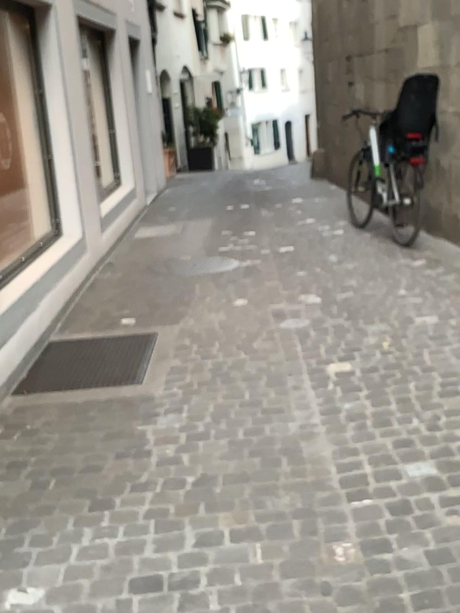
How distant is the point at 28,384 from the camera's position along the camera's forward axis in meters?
4.70

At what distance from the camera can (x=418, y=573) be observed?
8.74 ft

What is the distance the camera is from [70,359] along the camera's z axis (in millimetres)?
5015

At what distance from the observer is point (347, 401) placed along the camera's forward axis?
403cm

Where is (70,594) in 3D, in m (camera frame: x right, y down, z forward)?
(-0.46, 0.84, 2.75)

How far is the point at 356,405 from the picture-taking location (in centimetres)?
396

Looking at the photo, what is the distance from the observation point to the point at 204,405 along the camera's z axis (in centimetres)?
417

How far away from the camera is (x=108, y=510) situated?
3241 millimetres

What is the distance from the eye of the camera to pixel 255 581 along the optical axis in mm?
2724

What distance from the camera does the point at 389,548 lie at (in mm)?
2814
